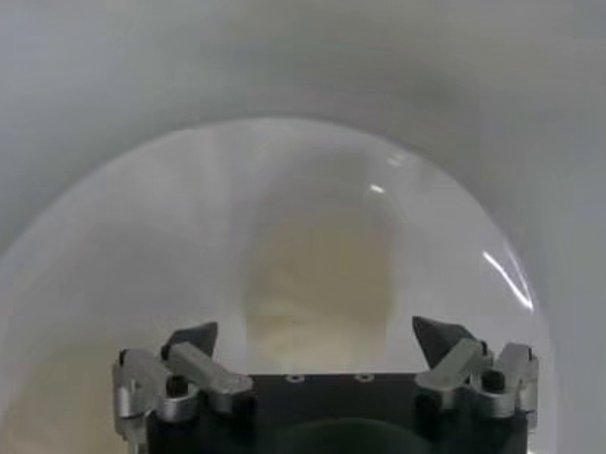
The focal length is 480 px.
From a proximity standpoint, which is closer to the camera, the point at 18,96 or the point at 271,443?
the point at 271,443

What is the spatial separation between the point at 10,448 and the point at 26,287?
7.4 cm

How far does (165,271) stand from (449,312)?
157mm

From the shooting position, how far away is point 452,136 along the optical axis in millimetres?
283

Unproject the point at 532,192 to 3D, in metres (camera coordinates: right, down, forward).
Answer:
(0.142, -0.021, 0.298)

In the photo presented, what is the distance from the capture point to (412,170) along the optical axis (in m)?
0.251

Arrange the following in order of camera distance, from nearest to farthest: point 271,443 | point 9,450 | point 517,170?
point 271,443 < point 9,450 < point 517,170

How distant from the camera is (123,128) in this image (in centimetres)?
23.8

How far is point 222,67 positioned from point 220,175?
6.1 cm

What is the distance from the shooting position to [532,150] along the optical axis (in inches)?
11.70

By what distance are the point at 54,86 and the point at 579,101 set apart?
306mm

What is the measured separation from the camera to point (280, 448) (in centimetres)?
13.0

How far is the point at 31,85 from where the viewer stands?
8.94 inches

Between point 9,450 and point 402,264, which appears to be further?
point 402,264

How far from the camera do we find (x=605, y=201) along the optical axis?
31.2 centimetres

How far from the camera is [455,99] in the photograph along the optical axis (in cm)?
28.3

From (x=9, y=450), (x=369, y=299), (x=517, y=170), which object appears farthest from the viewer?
(x=517, y=170)

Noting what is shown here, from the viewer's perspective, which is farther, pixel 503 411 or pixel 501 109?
pixel 501 109

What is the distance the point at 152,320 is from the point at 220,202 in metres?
0.067

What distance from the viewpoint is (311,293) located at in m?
0.258

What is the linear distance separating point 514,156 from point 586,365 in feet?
0.472

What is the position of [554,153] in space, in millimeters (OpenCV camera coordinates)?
(158, -46, 301)

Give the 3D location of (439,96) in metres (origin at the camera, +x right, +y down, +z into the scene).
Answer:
(0.080, -0.076, 0.280)
